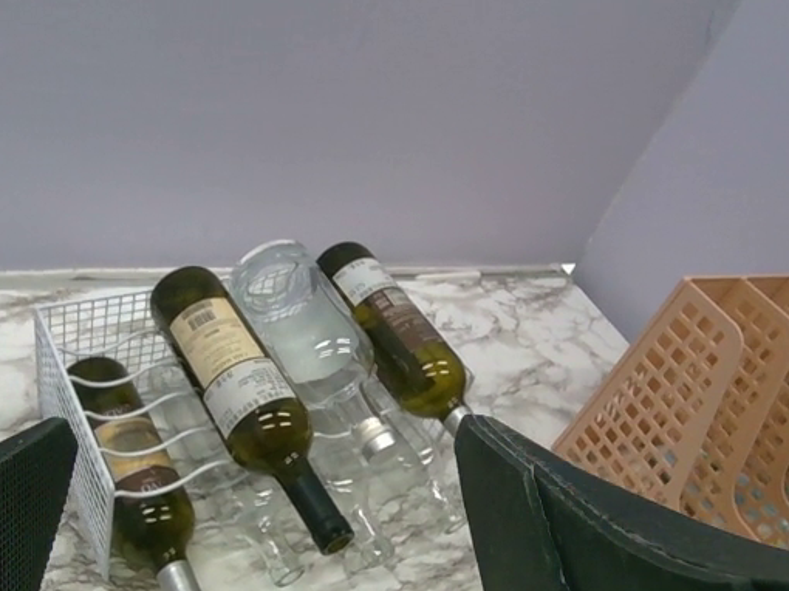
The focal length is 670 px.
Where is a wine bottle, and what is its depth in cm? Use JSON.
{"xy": [420, 367], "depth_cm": 61.9}
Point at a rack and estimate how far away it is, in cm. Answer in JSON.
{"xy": [735, 421], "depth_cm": 67.8}
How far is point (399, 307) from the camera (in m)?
0.654
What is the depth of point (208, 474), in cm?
67.3
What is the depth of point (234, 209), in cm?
87.8
